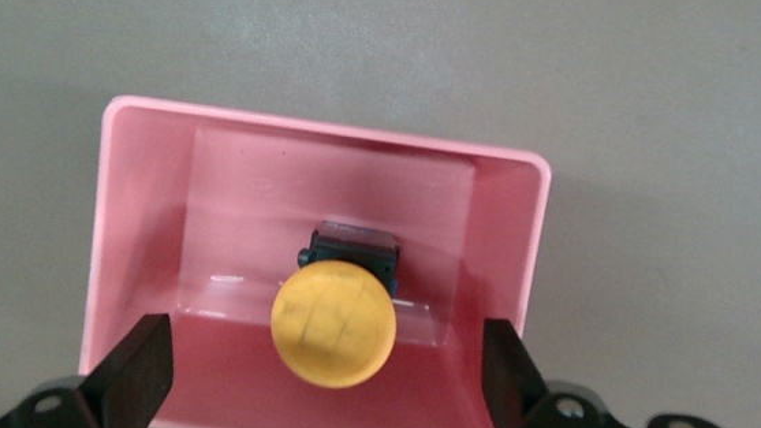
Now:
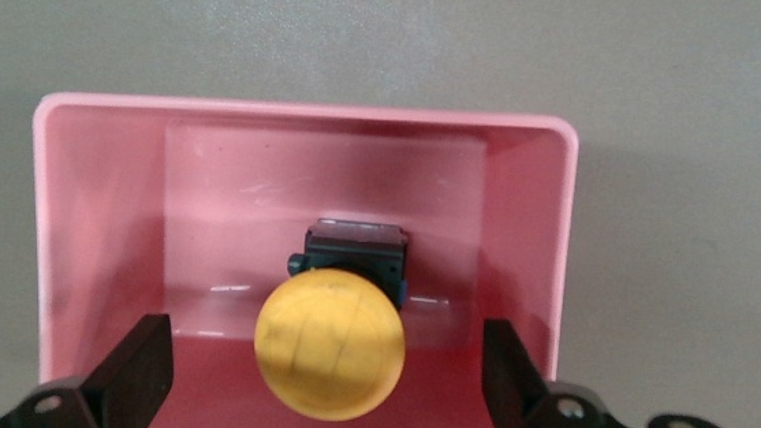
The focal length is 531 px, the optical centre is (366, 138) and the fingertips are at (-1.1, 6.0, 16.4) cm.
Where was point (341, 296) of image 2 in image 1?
[347, 283]
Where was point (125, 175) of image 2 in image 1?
[161, 169]
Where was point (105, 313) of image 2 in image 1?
[135, 288]
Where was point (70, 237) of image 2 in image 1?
[118, 220]
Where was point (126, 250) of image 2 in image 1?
[155, 235]
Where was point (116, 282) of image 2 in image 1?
[146, 261]
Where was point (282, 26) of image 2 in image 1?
[306, 50]
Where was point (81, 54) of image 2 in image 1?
[126, 57]
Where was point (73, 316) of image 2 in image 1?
[112, 289]
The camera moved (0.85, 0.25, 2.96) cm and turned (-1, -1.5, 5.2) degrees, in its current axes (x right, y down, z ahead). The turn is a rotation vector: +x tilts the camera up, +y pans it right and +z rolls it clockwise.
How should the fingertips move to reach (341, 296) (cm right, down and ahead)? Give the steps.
Same point in image 1: (347, 283)
Lens distortion: small
Corrected for the turn = (347, 283) rotated by (1, 1.5, -5.2) degrees = (374, 274)
Disparity in x = 374 - 341 = 33 px
Pixels from centre = 374 - 366 = 8 px
Depth = (focal length * move right - pixels from centre * move ahead) / disparity = (531 * 0.85 - 8 * 2.96) / 33 = (451.35 - 23.68) / 33 = 427.67 / 33 = 13.0 cm
Right of the camera = (x - centre x) * depth / focal length = (341 - 366) * 13.0 / 531 = -0.6 cm
Down from the camera = (y - centre y) * depth / focal length = (296 - 138) * 13.0 / 531 = 3.9 cm
Offset = (right, down, depth) - fingertips = (-0.6, 3.9, 13.0) - (-1.1, 6.0, 16.4) = (0.5, -2.1, -3.4) cm
Between the fingers? no
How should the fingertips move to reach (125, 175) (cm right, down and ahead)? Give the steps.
Same point in image 1: (161, 169)
Lens distortion: small
Corrected for the turn = (161, 169) rotated by (1, 1.5, -5.2) degrees = (180, 177)
Disparity in x = 180 - 125 = 55 px
Pixels from centre = 180 - 366 = -186 px
Depth = (focal length * move right - pixels from centre * move ahead) / disparity = (531 * 0.85 - (-186) * 2.96) / 55 = (451.35 - (-550.56)) / 55 = 1001.91 / 55 = 18.2 cm
Right of the camera = (x - centre x) * depth / focal length = (125 - 366) * 18.2 / 531 = -8.3 cm
Down from the camera = (y - centre y) * depth / focal length = (175 - 138) * 18.2 / 531 = 1.3 cm
Offset = (right, down, depth) - fingertips = (-8.3, 1.3, 18.2) - (-1.1, 6.0, 16.4) = (-7.2, -4.7, 1.8) cm
Between the fingers? no
